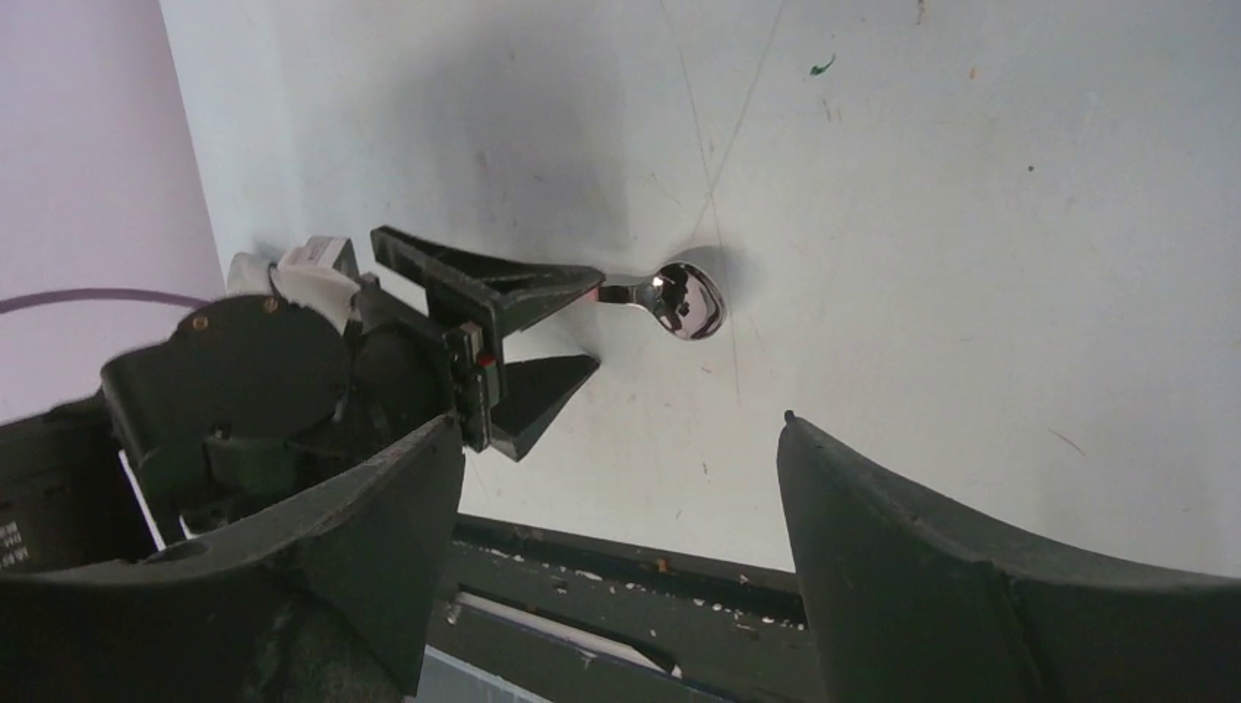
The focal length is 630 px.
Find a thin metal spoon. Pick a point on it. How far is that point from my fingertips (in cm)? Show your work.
Where the fingertips would meet: pixel (619, 423), depth ≈ 14.9 cm
Thin metal spoon: pixel (678, 293), depth ≈ 34.1 cm
Ahead = object depth − fingertip depth = 34.1 − 14.9 = 19.2 cm
Right of the fingertips ≈ 3.0 cm
Down from the fingertips ≈ -4.8 cm
Distance = √(ahead² + right² + down²) = √(19.2² + 3.0² + (-4.8)²) = 20.0 cm
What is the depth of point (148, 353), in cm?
19.2
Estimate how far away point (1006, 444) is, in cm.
26.7
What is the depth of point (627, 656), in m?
0.44
